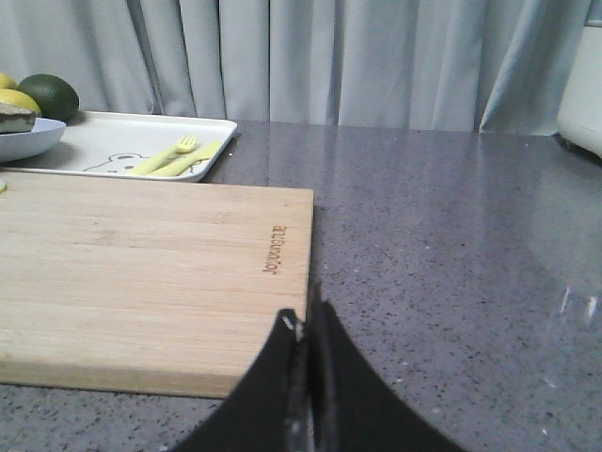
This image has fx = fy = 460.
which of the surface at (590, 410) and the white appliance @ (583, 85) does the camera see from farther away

the white appliance @ (583, 85)

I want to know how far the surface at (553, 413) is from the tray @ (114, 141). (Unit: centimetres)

53.0 cm

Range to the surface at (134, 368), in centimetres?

21.0 cm

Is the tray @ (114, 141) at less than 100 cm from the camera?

yes

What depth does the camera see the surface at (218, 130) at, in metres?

0.646 m

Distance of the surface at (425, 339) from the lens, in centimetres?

25.9 cm

